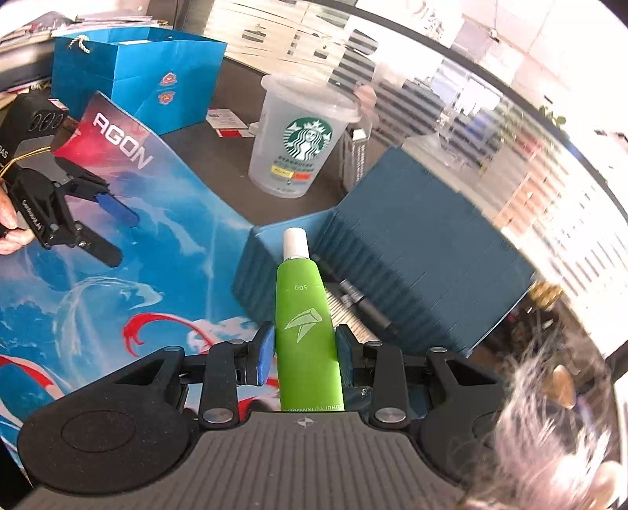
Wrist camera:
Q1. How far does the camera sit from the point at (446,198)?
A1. 26.4 centimeters.

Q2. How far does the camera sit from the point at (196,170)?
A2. 44.7 centimeters.

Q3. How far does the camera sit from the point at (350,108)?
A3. 38.1 centimeters.

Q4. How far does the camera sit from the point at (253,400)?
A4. 24.1 centimeters.

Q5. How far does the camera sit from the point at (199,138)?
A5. 52.3 centimeters.

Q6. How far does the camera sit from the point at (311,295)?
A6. 14.4 centimeters.

